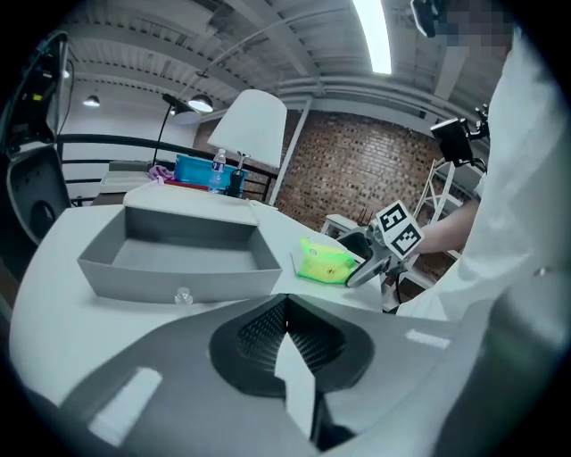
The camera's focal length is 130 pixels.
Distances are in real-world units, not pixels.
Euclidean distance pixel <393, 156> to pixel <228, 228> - 2.316m
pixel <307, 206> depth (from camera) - 2.280m
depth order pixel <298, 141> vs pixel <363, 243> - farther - pixel <298, 141>
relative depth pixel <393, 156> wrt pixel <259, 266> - 1.269m
